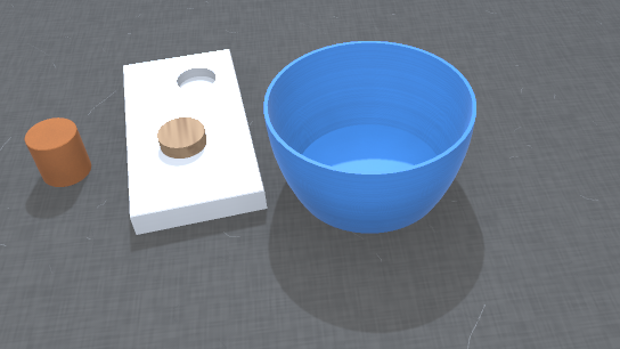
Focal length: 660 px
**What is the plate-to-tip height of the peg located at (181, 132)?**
Approximately 0.3 inches.

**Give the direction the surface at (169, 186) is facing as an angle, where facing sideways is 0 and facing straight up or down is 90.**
Approximately 90 deg.

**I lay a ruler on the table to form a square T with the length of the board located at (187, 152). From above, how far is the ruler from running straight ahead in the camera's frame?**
Approximately 77 deg.

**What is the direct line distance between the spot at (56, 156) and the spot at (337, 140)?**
Approximately 5.8 inches.

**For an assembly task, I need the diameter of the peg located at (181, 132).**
Approximately 1.0 inches.

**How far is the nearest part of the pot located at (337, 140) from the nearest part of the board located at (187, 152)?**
Approximately 0.5 inches.

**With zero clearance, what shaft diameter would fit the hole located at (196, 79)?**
Approximately 0.9 inches.

